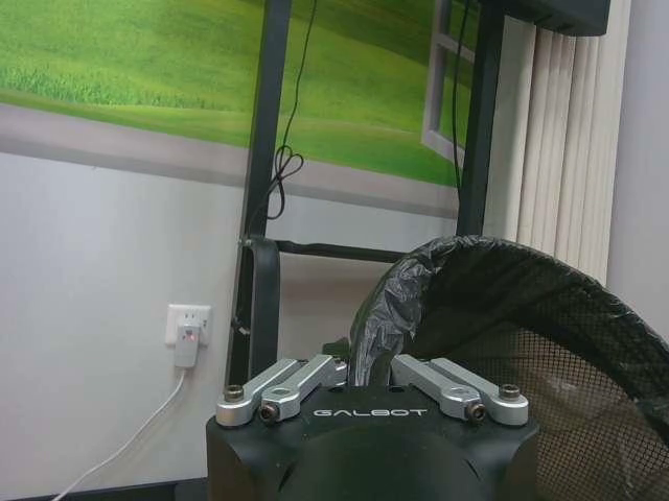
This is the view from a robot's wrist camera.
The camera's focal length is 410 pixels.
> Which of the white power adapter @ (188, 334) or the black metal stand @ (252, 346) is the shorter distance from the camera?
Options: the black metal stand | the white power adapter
the black metal stand
